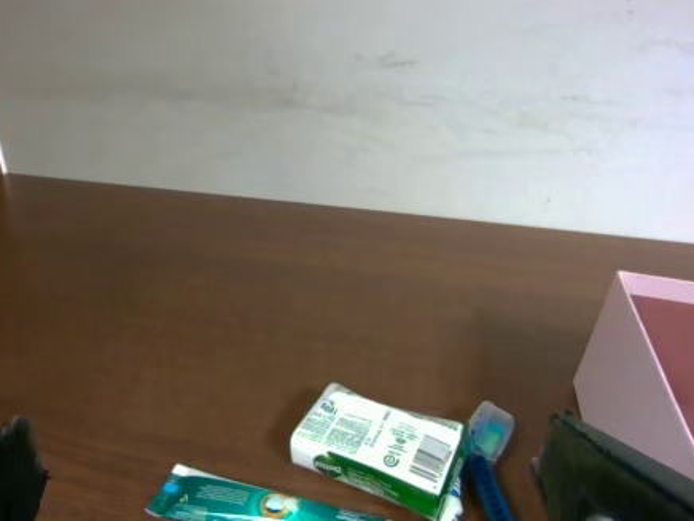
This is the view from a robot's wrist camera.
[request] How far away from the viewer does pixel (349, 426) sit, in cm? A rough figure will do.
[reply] 29
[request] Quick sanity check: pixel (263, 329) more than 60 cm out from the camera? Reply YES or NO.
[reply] NO
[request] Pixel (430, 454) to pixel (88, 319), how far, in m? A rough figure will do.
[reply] 0.29
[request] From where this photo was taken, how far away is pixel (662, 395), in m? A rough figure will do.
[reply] 0.25
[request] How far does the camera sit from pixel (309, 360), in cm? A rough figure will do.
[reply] 38
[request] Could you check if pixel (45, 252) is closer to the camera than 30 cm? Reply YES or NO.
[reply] NO
